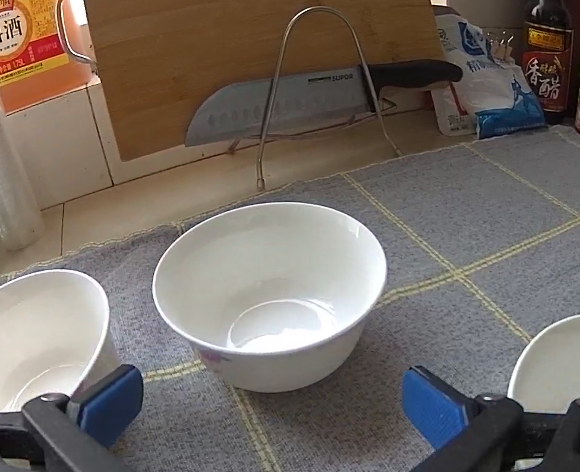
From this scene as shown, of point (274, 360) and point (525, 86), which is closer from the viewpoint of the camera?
point (274, 360)

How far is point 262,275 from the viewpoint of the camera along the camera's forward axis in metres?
0.254

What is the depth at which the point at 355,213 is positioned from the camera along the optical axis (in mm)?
342

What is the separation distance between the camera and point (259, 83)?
361mm

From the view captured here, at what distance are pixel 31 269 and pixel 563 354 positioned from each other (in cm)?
36.0

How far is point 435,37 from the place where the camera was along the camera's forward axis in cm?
44.1

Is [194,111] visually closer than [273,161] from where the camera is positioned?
Yes

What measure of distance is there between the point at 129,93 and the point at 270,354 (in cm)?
26.1

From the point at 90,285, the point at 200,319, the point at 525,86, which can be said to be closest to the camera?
the point at 90,285

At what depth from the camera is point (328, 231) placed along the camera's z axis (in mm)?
241

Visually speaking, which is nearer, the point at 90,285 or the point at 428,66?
the point at 90,285

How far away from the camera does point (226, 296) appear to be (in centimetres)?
24.4

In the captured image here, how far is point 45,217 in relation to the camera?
394 millimetres

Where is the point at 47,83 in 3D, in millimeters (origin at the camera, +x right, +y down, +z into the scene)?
(-229, -150, 361)

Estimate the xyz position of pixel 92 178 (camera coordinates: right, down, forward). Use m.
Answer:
(-0.201, -0.061, 0.419)

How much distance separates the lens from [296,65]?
14.82 inches

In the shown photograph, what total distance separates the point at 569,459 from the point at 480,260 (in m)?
0.237

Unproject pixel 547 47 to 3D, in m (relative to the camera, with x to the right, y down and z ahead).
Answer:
(0.318, -0.237, 0.444)

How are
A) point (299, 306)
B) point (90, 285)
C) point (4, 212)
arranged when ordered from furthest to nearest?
point (4, 212) > point (299, 306) > point (90, 285)

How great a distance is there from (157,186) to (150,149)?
0.078 m

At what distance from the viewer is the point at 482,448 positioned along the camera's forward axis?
0.072m

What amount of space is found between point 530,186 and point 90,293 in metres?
0.364

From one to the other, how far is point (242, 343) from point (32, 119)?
30.8 centimetres
